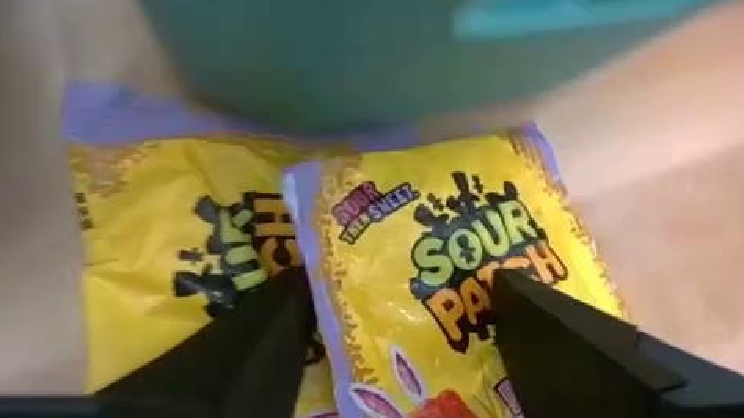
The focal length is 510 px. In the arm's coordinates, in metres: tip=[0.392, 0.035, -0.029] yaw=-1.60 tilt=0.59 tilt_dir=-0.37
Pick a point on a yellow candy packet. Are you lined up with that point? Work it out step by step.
Yellow candy packet: pixel (424, 216)
Where the gripper would land: (396, 293)
Gap right in the image ≈ -0.002 m
Gap up in the image ≈ 0.013 m
Image right, in the arm's axes = (cos(yaw), sin(yaw)) = (cos(-1.60), sin(-1.60)) = (-0.029, -1.000)
Image up, in the arm's axes = (-sin(yaw), cos(yaw)) = (1.000, -0.029)
Move = gap right · image right + gap up · image up = -0.002 · (-0.029, -1.000) + 0.013 · (1.000, -0.029) = (0.013, 0.002) m
Target = tip + move = (0.392, 0.035) + (0.013, 0.002) = (0.405, 0.037) m
Distance to move = √(0.013² + 0.002²) = 0.013 m
Lined up (within 0.02 m)? 0.013 < 0.02, so yes
